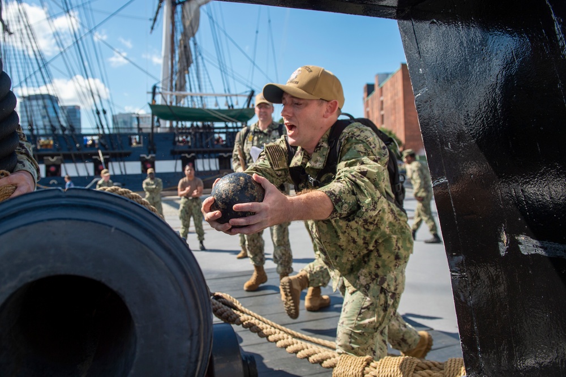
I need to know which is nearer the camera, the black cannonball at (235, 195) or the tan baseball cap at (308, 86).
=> black cannonball
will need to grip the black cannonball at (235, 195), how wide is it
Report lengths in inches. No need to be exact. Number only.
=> 5
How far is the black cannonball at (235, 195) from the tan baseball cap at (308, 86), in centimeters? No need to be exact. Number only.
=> 63
